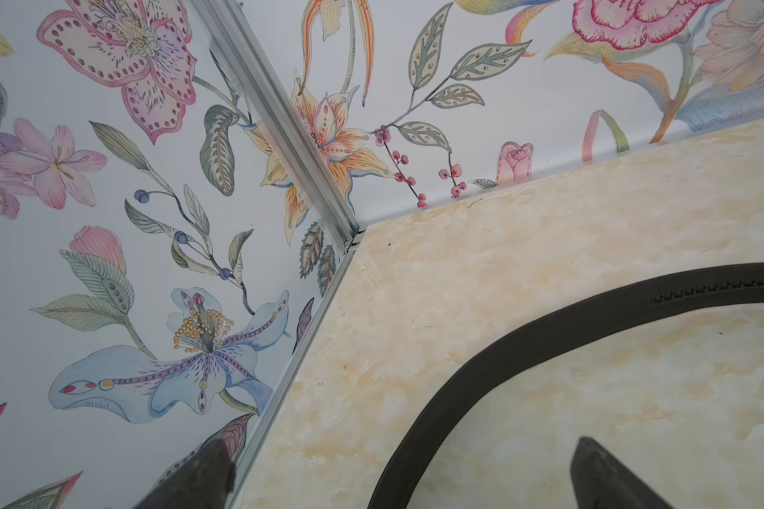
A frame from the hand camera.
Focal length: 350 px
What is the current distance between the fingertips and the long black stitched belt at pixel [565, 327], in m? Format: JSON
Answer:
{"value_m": 0.183}
